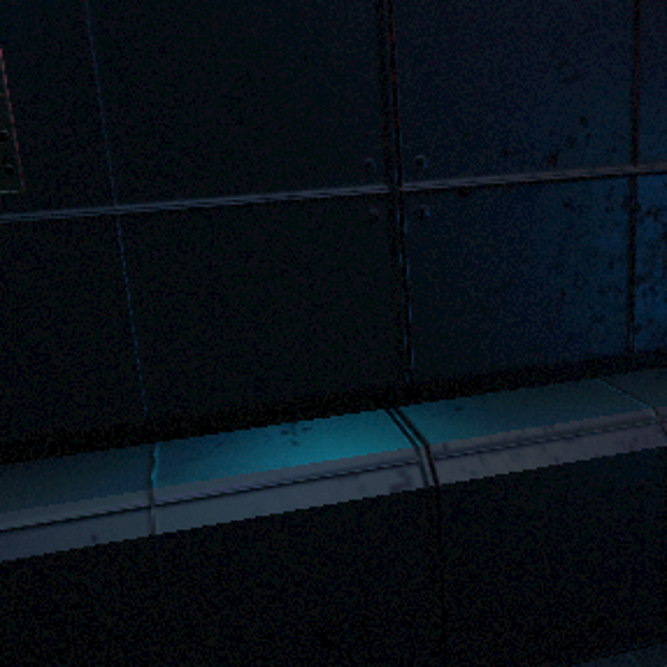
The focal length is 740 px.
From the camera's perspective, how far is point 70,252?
1.95 m

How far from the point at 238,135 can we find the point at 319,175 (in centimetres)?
24

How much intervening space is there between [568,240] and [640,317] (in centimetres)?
37

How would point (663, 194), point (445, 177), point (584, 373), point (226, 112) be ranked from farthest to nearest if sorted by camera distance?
point (584, 373) > point (663, 194) > point (445, 177) > point (226, 112)

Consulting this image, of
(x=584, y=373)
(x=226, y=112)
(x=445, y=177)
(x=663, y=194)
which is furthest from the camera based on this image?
(x=584, y=373)

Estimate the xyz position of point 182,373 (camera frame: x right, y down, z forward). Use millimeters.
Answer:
(-412, 107, 2078)

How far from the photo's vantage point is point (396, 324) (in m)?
2.16

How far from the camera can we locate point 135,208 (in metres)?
1.96

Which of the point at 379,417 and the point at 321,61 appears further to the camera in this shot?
the point at 379,417

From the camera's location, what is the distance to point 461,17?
2.00m

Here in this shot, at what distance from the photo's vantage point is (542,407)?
233 cm

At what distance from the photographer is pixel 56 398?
2032 mm

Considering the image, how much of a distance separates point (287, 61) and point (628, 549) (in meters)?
1.74

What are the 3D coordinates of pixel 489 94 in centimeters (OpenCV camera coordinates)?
(44, -67, 206)

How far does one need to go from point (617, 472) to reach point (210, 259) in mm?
1335

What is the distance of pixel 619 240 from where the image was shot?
224cm

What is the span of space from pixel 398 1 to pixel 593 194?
2.62 feet

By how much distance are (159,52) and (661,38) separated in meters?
1.42

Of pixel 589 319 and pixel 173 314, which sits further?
pixel 589 319

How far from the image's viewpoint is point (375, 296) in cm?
213

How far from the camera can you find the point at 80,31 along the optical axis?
1.84m

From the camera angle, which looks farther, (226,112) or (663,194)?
(663,194)

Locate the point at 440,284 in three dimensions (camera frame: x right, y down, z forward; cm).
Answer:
(32, -14, 216)
